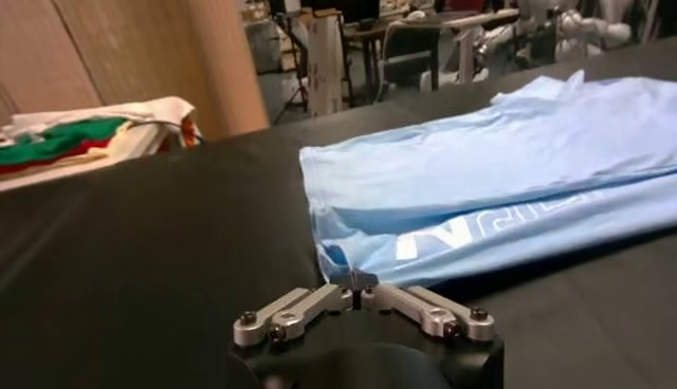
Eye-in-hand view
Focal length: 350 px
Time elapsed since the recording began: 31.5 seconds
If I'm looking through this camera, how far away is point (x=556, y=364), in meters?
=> 0.193
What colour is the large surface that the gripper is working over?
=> The surface is black.
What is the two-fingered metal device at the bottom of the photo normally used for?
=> Gripping and picking things up
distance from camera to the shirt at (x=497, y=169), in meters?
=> 0.368
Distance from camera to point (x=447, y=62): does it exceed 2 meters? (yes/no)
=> yes
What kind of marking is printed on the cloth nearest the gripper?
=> White lettering
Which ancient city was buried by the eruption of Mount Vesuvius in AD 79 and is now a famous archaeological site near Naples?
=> The city was Pompeii.
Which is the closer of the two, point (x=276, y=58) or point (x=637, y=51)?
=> point (x=637, y=51)
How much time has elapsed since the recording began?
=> 31.5 seconds
